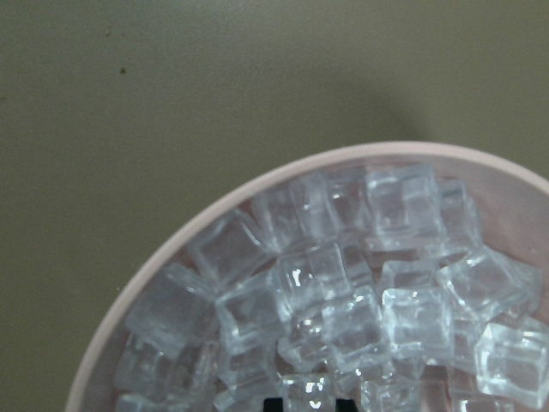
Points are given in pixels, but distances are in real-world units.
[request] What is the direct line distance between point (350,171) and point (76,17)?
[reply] 0.147 m
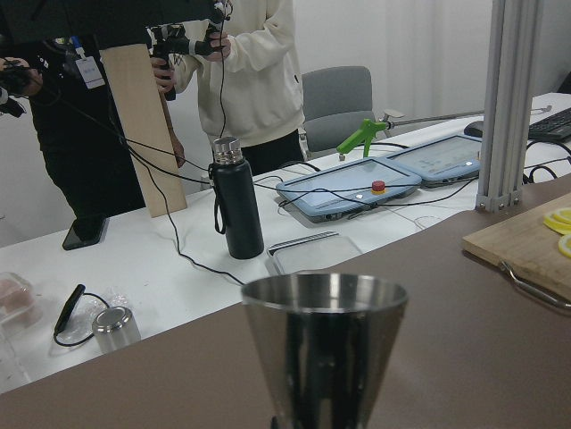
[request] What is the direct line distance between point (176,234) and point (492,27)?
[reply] 0.687 m
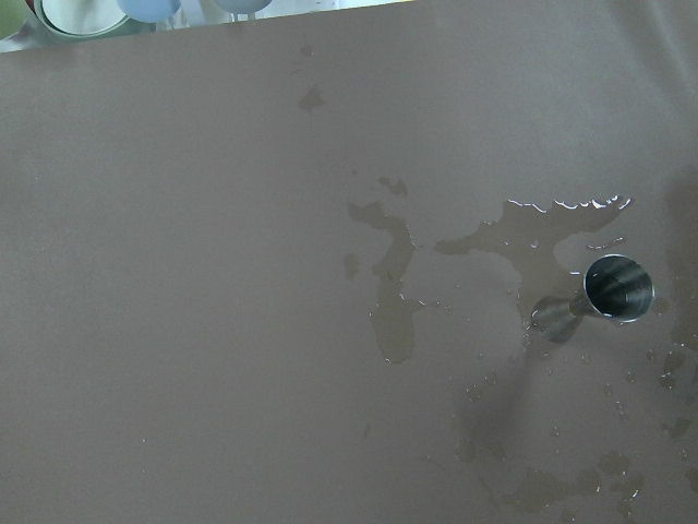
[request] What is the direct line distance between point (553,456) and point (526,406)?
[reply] 0.044 m
